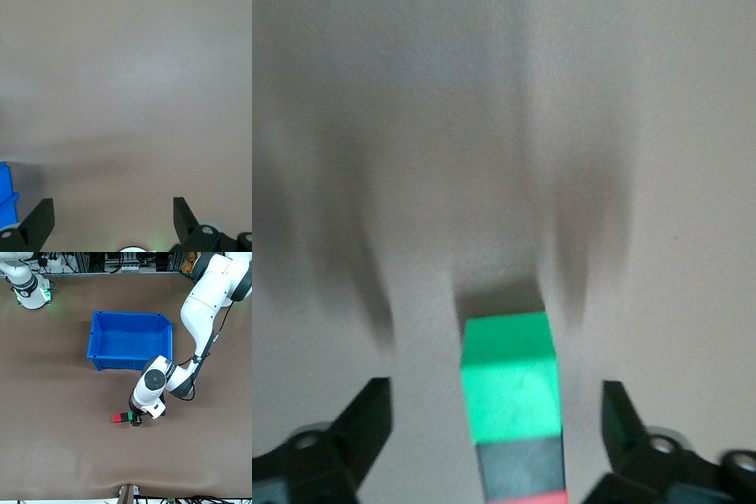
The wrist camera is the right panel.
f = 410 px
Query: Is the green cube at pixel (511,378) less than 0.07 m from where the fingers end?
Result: yes
